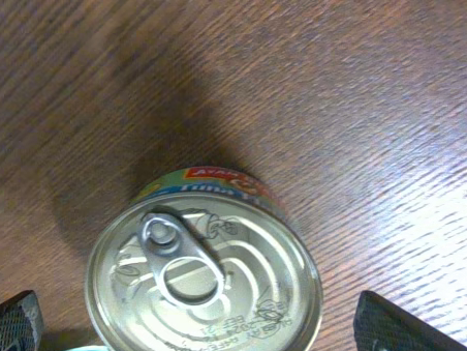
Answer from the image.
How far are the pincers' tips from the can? I'd put it at 1.0 cm.
